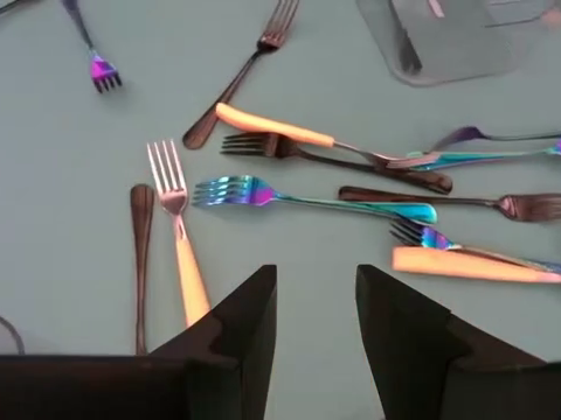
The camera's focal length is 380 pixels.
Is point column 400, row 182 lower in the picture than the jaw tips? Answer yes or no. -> No.
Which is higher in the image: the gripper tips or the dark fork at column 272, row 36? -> The dark fork at column 272, row 36.
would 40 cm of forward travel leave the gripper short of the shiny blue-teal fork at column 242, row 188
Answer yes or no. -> No.
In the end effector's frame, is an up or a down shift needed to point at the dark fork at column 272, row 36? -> Up.
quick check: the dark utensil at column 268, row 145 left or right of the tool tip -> Left.
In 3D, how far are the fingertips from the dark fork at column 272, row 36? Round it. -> 35 cm.
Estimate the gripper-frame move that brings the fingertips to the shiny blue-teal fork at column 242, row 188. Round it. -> Left by 4 cm; down by 3 cm; forward by 19 cm.
